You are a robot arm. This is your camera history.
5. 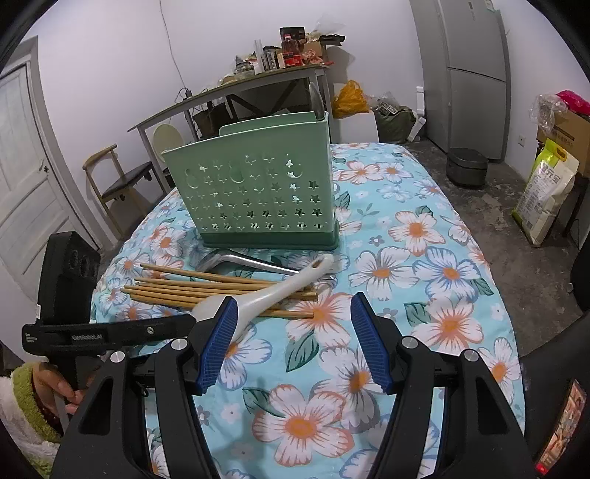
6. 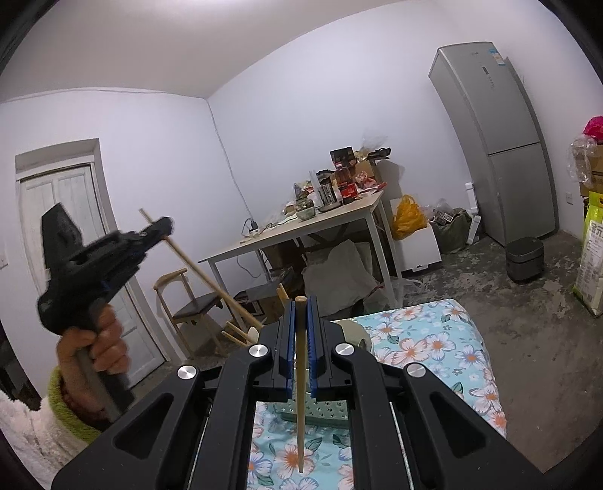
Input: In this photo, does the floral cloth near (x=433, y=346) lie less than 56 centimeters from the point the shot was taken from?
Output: yes
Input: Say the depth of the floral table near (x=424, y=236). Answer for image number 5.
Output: around 22.0 centimeters
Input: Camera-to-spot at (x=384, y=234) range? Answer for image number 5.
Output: around 23.9 centimeters
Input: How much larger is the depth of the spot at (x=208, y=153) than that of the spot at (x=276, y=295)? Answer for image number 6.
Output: around 92.1 centimeters
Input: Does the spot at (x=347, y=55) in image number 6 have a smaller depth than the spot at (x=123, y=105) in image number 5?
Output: no
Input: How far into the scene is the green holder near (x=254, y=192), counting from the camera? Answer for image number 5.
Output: around 22.6 centimeters
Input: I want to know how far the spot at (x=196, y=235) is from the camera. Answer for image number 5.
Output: around 30.9 centimeters
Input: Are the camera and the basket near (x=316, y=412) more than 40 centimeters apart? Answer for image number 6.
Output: no
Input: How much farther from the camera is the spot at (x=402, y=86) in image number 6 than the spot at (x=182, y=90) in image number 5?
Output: 30.3 centimeters
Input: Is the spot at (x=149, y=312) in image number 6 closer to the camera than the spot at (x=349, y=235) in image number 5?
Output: no
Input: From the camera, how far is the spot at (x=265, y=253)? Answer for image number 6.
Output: around 216.8 centimeters
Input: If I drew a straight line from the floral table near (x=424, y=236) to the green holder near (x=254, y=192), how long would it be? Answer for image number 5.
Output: around 19.0 centimeters
